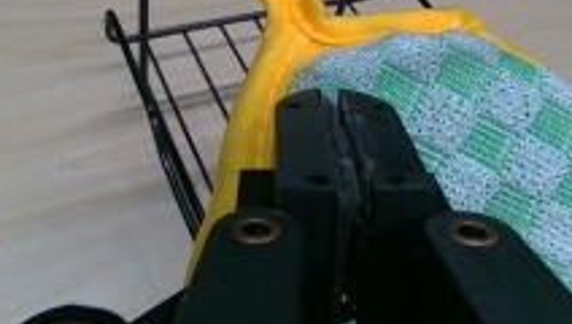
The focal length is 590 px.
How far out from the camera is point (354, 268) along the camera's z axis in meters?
0.09

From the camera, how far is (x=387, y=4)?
352 mm

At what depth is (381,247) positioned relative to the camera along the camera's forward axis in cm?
8.2

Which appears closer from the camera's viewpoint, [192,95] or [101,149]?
[101,149]

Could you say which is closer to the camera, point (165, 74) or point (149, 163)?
point (149, 163)

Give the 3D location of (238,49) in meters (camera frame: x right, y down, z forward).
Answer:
(-0.025, -0.059, 0.304)

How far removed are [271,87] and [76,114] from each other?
15.7 centimetres

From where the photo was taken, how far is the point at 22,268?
0.724ft

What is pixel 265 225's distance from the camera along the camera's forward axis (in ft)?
0.24

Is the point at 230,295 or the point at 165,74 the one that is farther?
the point at 165,74

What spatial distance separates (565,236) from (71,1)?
266mm

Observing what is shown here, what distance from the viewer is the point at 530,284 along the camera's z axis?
6.5 cm

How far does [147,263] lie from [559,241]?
0.516 ft

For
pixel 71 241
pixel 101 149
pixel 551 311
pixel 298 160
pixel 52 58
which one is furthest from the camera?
pixel 52 58

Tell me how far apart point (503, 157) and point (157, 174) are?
0.16m

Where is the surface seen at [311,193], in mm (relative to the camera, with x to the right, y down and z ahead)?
(3, 4, 80)

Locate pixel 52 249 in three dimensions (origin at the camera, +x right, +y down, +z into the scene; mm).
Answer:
(-90, 33, 227)

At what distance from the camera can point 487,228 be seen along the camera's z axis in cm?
7.5

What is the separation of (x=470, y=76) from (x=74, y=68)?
206 millimetres

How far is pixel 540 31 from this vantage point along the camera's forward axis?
14.51 inches

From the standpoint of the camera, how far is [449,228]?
2.96 inches

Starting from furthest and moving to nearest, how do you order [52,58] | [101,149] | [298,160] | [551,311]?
[52,58], [101,149], [298,160], [551,311]

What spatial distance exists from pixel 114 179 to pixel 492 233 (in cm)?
20.0
